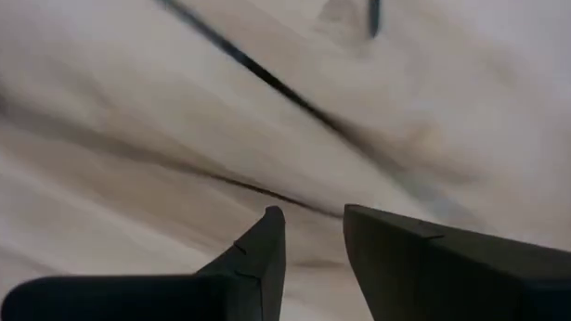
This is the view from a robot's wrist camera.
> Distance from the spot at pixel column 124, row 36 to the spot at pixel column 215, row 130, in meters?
They're about 0.058 m apart.
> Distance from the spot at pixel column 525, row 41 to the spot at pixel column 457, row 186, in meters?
They're about 0.079 m apart.
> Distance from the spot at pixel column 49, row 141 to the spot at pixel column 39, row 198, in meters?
They're about 0.033 m apart.
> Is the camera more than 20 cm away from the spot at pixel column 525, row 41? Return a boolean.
False
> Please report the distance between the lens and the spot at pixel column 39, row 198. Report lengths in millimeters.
I'd estimate 157 mm.
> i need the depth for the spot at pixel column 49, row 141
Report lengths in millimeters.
149 mm from the camera.
